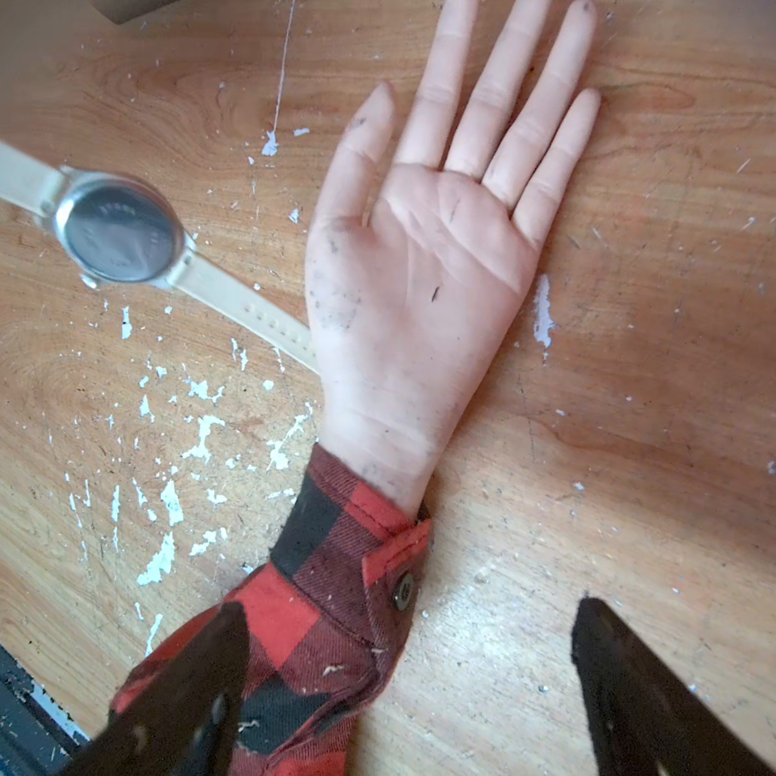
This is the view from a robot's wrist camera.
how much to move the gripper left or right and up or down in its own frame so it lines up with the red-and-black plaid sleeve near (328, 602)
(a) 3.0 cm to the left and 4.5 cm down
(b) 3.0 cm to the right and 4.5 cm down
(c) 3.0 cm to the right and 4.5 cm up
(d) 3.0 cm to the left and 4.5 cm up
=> (a) 3.0 cm to the left and 4.5 cm down
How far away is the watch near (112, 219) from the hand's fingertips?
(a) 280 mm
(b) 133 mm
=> (b) 133 mm
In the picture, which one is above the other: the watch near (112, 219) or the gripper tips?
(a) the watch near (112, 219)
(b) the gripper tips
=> (a) the watch near (112, 219)
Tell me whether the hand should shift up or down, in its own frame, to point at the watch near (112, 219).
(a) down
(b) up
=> (b) up
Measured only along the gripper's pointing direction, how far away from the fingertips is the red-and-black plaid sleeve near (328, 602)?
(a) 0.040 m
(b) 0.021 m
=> (a) 0.040 m
